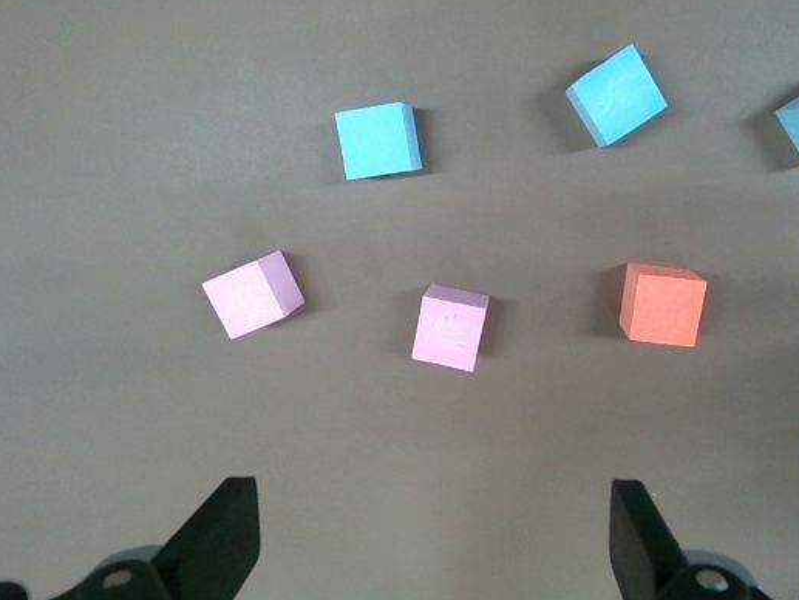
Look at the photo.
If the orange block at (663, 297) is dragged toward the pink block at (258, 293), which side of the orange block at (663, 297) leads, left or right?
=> left
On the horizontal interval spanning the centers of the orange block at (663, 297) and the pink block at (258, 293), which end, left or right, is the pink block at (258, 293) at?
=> left
